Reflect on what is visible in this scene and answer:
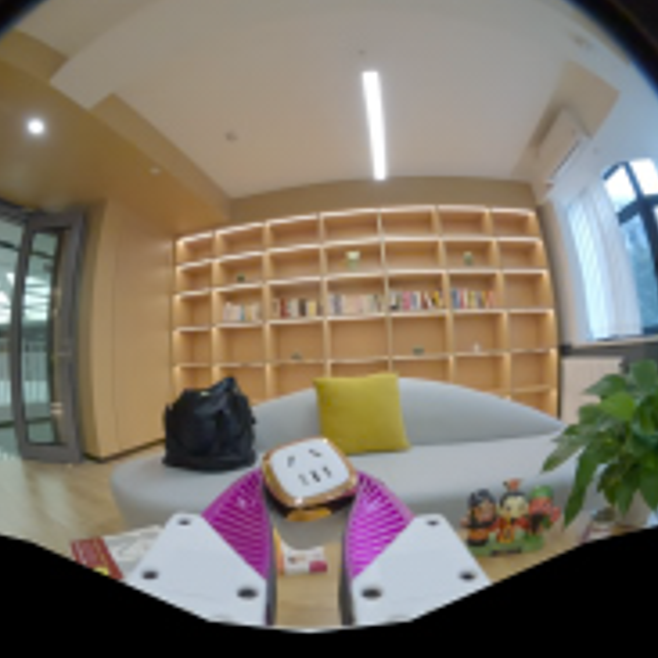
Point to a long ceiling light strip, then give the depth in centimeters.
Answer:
(375,120), 158.7 centimeters

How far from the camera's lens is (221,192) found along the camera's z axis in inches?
106.62

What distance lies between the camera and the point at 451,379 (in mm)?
2707

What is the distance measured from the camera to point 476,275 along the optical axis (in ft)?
9.089

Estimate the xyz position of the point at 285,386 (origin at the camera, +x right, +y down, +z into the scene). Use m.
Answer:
(-0.413, 0.552, 2.980)

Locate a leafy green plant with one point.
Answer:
(656, 433)

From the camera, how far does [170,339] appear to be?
9.402ft

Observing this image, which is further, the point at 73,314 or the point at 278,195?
the point at 278,195

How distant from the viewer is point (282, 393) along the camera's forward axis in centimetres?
297.9

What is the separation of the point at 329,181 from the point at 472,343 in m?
2.077

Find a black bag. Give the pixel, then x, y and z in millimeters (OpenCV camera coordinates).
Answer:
(210, 426), at (-423, 345, 1033)

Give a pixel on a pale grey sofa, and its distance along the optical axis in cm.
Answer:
(447, 462), 108.7 cm

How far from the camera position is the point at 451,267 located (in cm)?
272.4

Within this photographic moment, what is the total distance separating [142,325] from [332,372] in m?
1.808

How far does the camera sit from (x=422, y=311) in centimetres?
276.7

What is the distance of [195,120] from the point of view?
1678 millimetres

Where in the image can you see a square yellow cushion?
(364, 411)

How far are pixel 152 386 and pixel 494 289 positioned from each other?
3385 millimetres

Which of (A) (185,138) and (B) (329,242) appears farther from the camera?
(B) (329,242)

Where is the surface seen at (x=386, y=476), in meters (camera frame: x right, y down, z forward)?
(0.206, 0.506, 0.994)

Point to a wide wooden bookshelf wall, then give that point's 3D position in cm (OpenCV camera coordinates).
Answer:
[357, 296], at (27.3, -30.8, 295.9)

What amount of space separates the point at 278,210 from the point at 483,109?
209.9cm

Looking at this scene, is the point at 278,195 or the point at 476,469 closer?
the point at 476,469
